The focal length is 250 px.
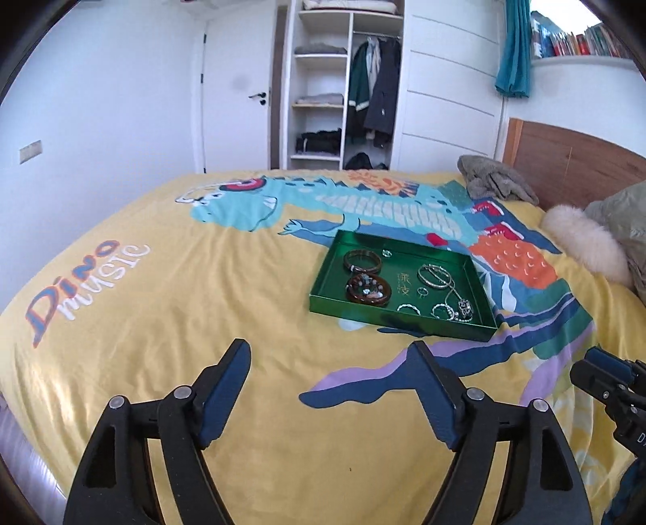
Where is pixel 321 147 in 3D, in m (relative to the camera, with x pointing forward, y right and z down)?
(1.606, -0.050, -0.911)

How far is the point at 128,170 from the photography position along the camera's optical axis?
1296mm

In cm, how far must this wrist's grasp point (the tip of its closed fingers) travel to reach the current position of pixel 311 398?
17.7

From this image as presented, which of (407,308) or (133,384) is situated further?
(407,308)

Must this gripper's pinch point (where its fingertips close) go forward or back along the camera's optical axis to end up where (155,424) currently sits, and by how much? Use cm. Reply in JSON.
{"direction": "back", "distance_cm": 7.6}

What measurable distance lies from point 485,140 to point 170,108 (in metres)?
2.555

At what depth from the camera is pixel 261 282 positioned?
0.424m

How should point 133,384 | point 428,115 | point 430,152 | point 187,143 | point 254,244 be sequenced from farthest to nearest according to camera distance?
point 187,143, point 430,152, point 428,115, point 254,244, point 133,384

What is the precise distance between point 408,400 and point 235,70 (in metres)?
2.448

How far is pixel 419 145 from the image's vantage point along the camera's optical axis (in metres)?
1.378

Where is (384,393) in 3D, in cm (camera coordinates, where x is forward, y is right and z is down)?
(27.2, 6.7, 14.2)

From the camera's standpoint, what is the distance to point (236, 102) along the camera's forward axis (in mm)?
1666

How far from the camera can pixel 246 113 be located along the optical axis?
1.709 meters

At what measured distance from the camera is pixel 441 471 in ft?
0.602

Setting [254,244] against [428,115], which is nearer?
[254,244]

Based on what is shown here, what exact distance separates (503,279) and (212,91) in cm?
256.0

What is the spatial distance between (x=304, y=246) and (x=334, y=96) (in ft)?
4.992

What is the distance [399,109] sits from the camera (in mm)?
1260

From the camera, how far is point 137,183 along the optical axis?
142.4cm

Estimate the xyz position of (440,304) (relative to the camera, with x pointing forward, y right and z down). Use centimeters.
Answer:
(39.9, 19.4, 5.1)

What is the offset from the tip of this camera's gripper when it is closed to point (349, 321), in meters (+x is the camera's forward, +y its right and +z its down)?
(0.235, 0.031, 0.034)

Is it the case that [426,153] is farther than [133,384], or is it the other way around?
[426,153]

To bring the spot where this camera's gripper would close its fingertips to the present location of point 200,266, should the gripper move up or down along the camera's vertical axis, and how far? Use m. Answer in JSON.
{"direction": "up", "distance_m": 0.053}

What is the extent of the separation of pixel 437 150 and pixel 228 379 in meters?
1.724

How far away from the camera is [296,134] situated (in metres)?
1.610

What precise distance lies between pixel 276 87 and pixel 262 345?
204.4 cm

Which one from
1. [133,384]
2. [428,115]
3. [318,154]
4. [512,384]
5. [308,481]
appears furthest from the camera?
[318,154]
